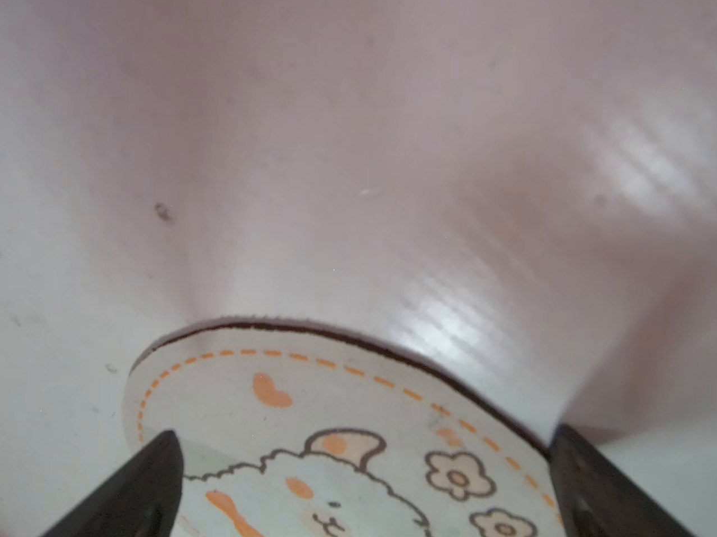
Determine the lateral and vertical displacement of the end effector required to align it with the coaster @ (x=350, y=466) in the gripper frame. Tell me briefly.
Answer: Move 0.3 inches left and 1.1 inches down.
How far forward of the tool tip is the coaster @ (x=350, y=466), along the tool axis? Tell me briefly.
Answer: 0.6 inches.
